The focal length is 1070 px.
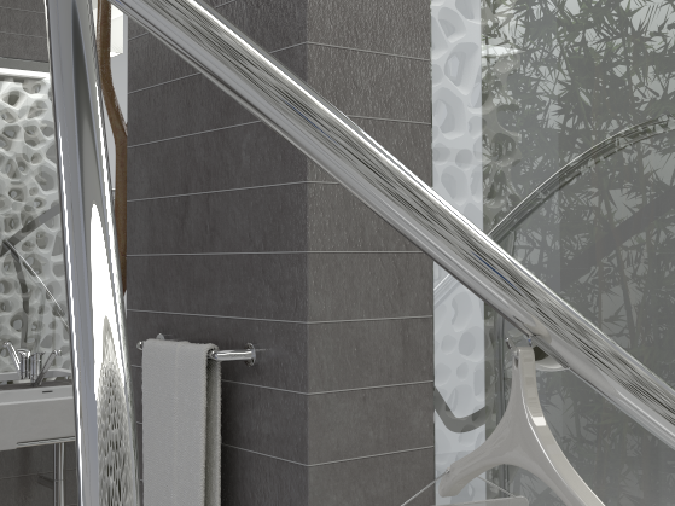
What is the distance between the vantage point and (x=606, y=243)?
2.54 metres

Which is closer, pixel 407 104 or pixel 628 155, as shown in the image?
pixel 407 104

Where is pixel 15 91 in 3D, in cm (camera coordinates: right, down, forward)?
(-122, -62, 418)

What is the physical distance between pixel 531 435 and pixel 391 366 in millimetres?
1005

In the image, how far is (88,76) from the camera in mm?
892

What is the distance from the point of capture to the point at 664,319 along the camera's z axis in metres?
2.66

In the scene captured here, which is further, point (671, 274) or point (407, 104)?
point (671, 274)

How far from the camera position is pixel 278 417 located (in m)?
2.12

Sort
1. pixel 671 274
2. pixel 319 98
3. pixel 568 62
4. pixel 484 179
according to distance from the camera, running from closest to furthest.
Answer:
1. pixel 319 98
2. pixel 484 179
3. pixel 568 62
4. pixel 671 274

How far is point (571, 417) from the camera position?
96.8 inches

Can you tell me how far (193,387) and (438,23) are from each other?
0.91m

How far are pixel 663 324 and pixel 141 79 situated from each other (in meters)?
1.43

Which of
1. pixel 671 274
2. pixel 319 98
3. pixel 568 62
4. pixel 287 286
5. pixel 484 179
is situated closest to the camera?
pixel 319 98

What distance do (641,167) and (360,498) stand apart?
112 centimetres

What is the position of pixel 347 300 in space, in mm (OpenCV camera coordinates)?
(20, 91, 2090)

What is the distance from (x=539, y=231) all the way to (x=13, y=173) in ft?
8.06

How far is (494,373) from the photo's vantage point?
2.32m

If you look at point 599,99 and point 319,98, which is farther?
point 599,99

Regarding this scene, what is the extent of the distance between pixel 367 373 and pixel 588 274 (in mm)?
679

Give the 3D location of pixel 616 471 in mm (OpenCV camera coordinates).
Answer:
(669, 525, 2546)

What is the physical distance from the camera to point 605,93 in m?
2.54

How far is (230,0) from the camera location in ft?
7.48

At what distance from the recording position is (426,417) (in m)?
2.20
